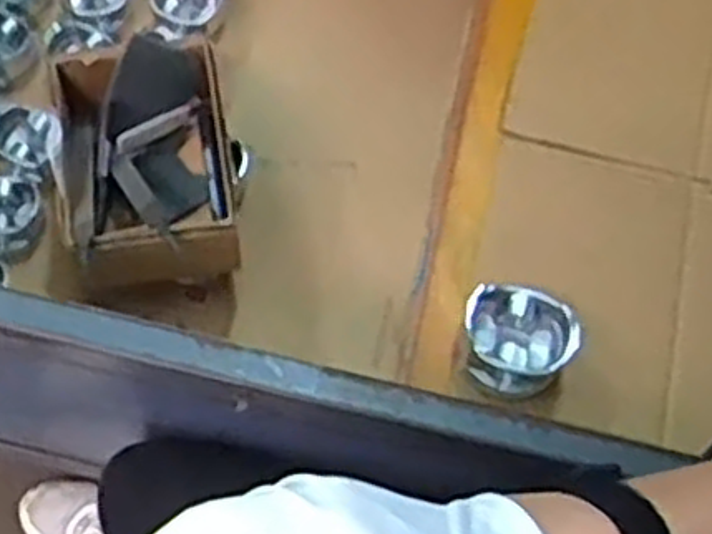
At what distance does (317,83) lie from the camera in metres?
1.140

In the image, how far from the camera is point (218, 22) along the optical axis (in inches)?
43.64

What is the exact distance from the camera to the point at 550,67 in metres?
0.975

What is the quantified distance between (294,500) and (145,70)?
2.151ft

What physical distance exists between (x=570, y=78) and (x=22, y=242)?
53.2 cm

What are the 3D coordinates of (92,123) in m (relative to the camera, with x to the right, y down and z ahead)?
(-0.238, -0.129, 0.936)

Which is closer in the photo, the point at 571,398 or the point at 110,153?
the point at 571,398

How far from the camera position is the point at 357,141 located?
1108mm

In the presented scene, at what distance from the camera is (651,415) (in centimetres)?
73.2

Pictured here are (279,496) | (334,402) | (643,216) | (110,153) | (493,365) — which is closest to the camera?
(279,496)

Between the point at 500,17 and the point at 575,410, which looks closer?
the point at 575,410

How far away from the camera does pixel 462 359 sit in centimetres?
73.6

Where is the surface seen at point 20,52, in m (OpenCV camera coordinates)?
(-0.339, -0.217, 1.048)

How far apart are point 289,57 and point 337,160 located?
0.470 ft

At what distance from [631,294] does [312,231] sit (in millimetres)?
409

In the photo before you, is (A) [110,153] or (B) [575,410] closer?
(B) [575,410]

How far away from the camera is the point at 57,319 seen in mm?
549

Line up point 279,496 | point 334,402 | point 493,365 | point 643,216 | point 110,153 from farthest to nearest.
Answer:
point 110,153, point 643,216, point 493,365, point 334,402, point 279,496

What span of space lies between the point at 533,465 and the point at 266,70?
0.668 meters

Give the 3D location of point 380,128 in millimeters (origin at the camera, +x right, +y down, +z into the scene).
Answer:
(26, -149, 1146)

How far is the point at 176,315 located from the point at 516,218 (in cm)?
38.7

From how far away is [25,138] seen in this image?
3.297ft

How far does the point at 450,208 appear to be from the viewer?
0.790 metres
